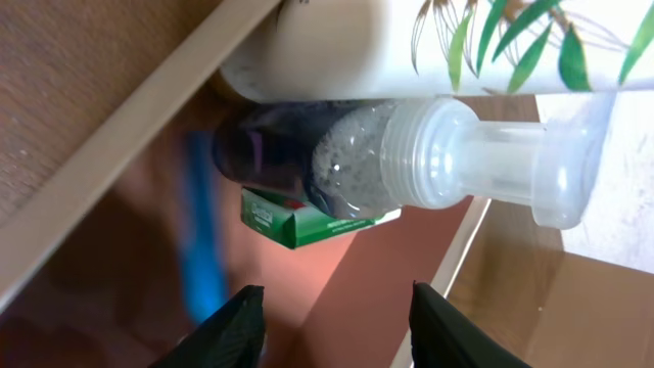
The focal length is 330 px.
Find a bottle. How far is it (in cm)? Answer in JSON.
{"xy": [380, 156], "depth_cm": 11.8}
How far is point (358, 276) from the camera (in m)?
0.253
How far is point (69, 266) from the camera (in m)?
0.151
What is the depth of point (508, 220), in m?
0.512
